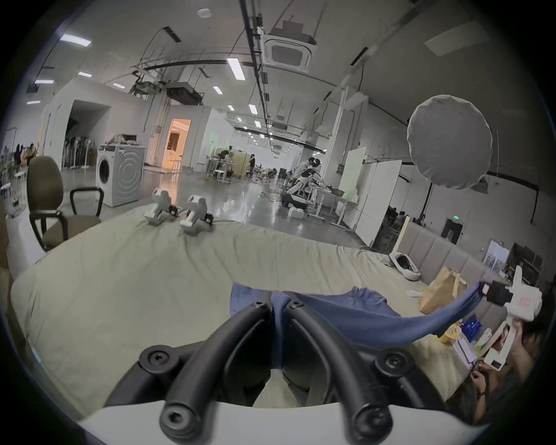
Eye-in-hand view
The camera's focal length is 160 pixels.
> Quick one: the spot at pixel (x=243, y=193) or the spot at pixel (x=201, y=137), which is farther out from the camera?
spot at pixel (x=201, y=137)
> Quick one: the spot at pixel (x=376, y=127) or the spot at pixel (x=307, y=317), which is farther out from the camera?
spot at pixel (x=376, y=127)
> Quick one: the spot at pixel (x=318, y=231) or the spot at pixel (x=237, y=329), which is farther out from the camera?
spot at pixel (x=318, y=231)
> Quick one: depth of the spot at pixel (x=267, y=187)? Use m. Leave out the unit.
6.41
> dist the spot at pixel (x=307, y=317) to the spot at pixel (x=243, y=193)? Use m. Leave out the unit.
4.93
